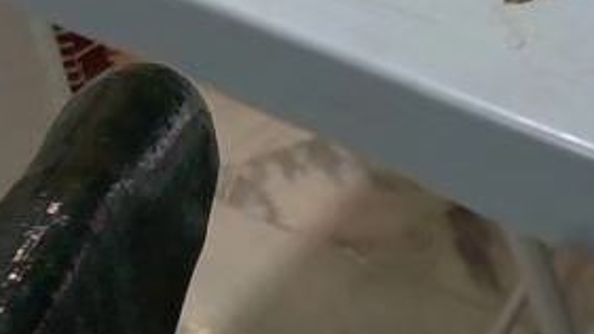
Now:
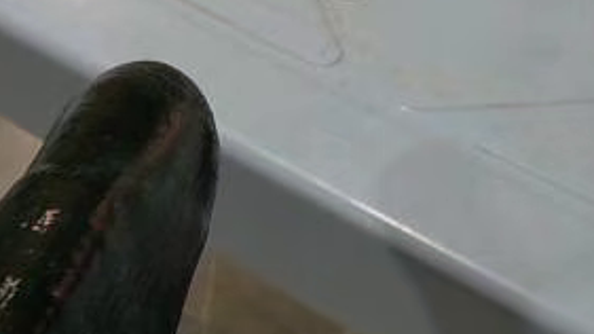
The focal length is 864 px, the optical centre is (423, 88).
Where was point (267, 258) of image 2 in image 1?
[481, 189]
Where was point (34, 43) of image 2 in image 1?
[305, 43]
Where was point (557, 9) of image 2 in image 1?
out of view
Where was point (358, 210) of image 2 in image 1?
[557, 135]
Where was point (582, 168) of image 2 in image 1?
out of view
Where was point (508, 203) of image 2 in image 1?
out of view
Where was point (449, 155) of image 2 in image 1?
out of view
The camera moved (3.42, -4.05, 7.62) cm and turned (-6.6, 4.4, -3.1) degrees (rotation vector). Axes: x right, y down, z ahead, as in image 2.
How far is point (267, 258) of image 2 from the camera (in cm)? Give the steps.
Same point in image 1: (481, 189)
Lens distortion: small
Without the rotation = (481, 189) rotated by (6.6, -4.4, 3.1) degrees = (412, 90)
Shift in y = 90 − 258 = -168 px
Pixels from centre = 90 − 88 = 2 px
Depth = (focal length × move down − pixels from centre × move ahead) ÷ shift = (864 × (-4.05) − 2 × 7.62) ÷ (-168) = (-3499.2 − 15.24) ÷ (-168) = -3514.44 ÷ (-168) = 20.9 cm
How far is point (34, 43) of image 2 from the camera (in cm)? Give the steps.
Same point in image 1: (305, 43)
Lens distortion: small
Without the rotation = (305, 43) rotated by (6.6, -4.4, 3.1) degrees = (240, -68)
Shift in x = 240 − 34 = 206 px
Pixels from centre = 240 − 423 = -183 px
Depth = (focal length × move right − pixels from centre × move ahead) ÷ shift = (864 × 3.42 − (-183) × 7.62) ÷ 206 = (2954.88 − (-1394.46)) ÷ 206 = 4349.34 ÷ 206 = 21.1 cm
